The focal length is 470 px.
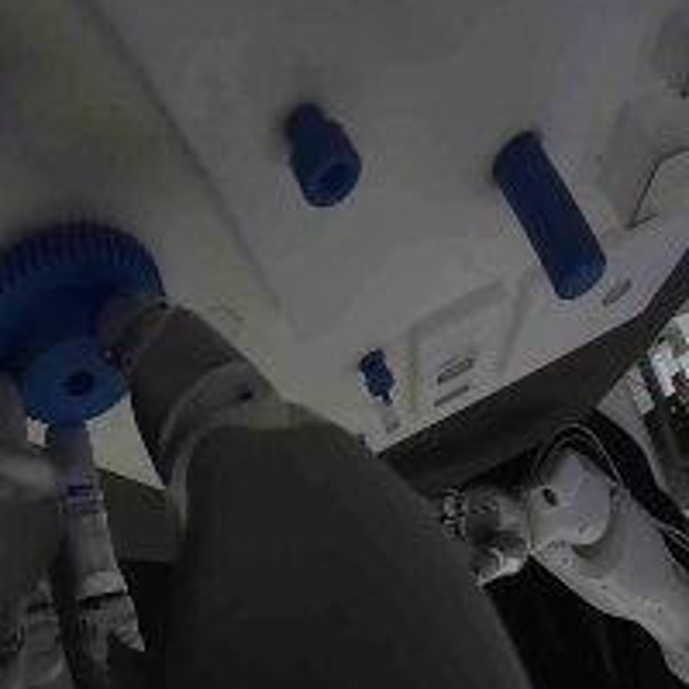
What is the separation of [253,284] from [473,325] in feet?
0.426

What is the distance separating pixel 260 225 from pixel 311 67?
0.037 metres

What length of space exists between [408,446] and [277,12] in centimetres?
36.8

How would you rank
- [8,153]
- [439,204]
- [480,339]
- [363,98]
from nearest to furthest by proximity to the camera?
[8,153] → [363,98] → [439,204] → [480,339]

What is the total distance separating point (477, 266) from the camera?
0.704 ft

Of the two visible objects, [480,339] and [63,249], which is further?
[480,339]

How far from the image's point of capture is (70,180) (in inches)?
3.65

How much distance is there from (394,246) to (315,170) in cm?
6.2

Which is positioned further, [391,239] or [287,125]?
[391,239]

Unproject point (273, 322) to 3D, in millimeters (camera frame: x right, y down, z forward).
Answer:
(-26, -7, 178)

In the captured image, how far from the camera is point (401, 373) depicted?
0.884 feet

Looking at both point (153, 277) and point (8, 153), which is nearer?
point (8, 153)

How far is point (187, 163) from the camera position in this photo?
0.108 metres

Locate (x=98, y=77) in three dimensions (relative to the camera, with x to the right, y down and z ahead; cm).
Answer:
(-4.4, -4.6, 8.1)

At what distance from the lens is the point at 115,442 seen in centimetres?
19.0

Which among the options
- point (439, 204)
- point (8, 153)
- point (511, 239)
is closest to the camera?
point (8, 153)

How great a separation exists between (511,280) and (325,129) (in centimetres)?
16.9

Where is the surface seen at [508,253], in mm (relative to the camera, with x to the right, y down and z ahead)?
(75, -35, 217)

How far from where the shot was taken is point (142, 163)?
0.331 feet

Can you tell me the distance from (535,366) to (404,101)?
299mm

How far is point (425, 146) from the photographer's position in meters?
0.123

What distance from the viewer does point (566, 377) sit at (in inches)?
18.59

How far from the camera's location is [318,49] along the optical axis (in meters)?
0.089
